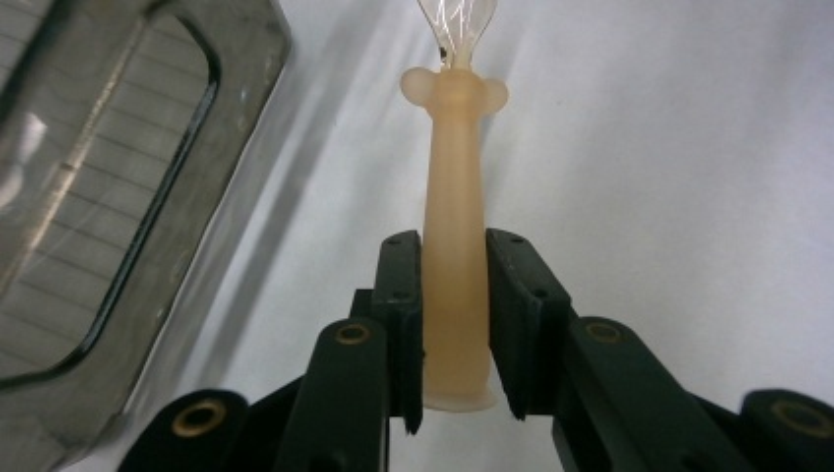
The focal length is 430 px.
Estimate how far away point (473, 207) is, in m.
0.085
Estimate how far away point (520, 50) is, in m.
0.150
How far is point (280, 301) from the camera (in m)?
0.136
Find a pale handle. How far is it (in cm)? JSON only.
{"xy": [459, 97], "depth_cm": 8.6}
